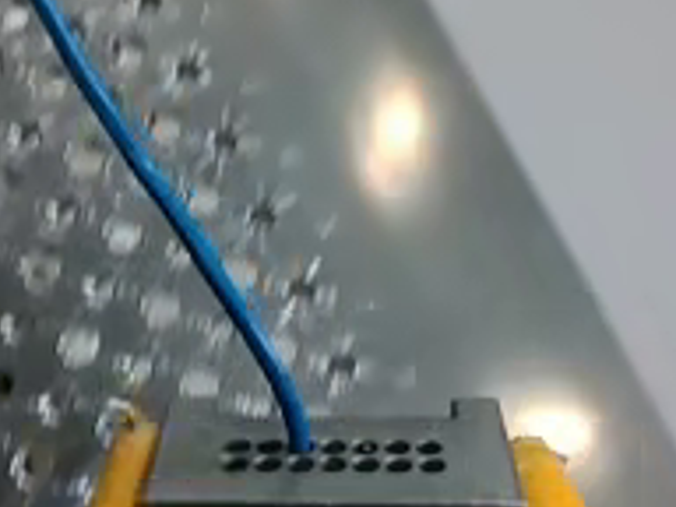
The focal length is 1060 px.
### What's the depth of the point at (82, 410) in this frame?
It's 23.0 centimetres away.

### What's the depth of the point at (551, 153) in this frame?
It's 26.2 centimetres away.

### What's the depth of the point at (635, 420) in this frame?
It's 24.3 centimetres away.

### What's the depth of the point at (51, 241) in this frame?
It's 23.9 centimetres away.

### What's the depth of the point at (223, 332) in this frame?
It's 23.7 centimetres away.

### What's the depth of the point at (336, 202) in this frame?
It's 24.8 centimetres away.

